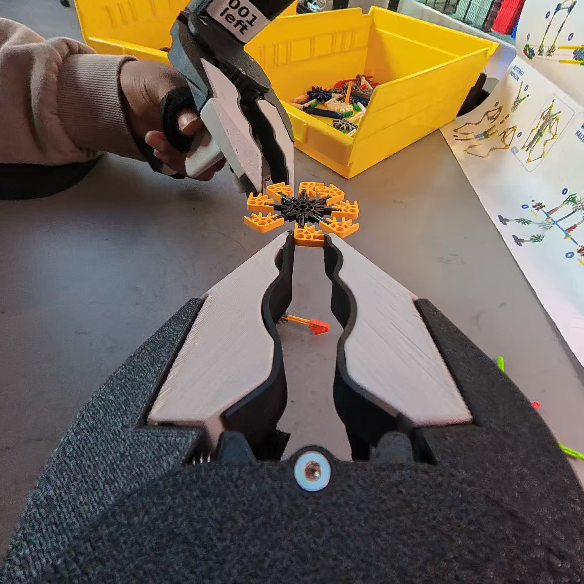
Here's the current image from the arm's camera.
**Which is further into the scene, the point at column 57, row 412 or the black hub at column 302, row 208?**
point at column 57, row 412

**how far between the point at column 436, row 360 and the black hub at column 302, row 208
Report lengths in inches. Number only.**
4.1

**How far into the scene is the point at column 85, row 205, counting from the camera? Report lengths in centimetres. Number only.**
29.9

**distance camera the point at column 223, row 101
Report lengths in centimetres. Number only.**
18.7

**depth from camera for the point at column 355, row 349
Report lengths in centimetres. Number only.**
8.0

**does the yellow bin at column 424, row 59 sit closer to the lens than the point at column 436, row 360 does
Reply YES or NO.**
NO

